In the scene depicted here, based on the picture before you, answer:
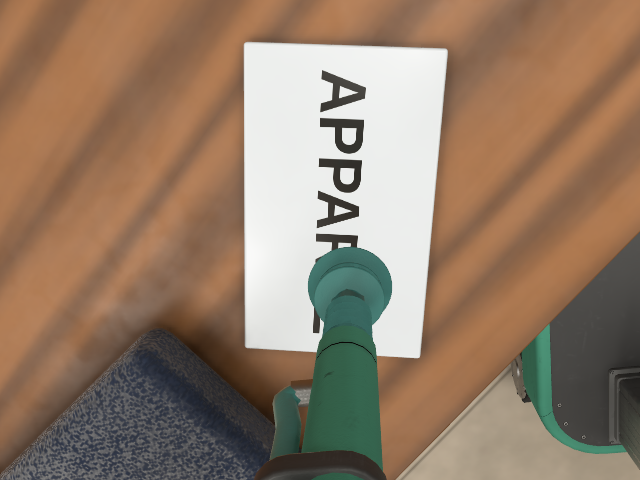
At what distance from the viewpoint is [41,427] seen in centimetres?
44.1

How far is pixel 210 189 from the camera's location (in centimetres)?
38.1

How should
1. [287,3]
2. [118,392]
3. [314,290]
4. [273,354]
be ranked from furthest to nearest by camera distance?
[273,354] > [118,392] > [287,3] > [314,290]

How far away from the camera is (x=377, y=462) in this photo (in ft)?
0.40

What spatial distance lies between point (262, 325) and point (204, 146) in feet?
0.41

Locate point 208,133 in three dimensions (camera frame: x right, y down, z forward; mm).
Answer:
(-70, -67, 370)

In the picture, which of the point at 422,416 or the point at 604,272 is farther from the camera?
the point at 604,272

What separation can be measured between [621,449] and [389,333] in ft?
2.77

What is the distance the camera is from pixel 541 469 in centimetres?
134.4

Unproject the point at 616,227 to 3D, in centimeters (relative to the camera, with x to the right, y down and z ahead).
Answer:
(18.6, -0.8, 37.1)

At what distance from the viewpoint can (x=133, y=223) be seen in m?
0.39

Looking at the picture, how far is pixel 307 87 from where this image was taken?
0.35 meters

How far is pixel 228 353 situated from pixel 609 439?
86.1 cm

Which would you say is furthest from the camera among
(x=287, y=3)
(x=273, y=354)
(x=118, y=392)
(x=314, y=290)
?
(x=273, y=354)

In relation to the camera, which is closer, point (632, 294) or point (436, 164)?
point (436, 164)

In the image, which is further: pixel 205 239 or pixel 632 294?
pixel 632 294

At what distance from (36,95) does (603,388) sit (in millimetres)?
964

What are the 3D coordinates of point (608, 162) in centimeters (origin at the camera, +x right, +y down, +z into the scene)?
(17.6, -4.7, 36.0)

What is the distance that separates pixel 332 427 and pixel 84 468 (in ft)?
1.06

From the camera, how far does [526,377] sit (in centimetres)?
108.0

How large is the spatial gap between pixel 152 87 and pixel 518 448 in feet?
4.10

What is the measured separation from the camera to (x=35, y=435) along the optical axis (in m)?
0.44

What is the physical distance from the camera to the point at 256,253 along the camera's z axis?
385 millimetres
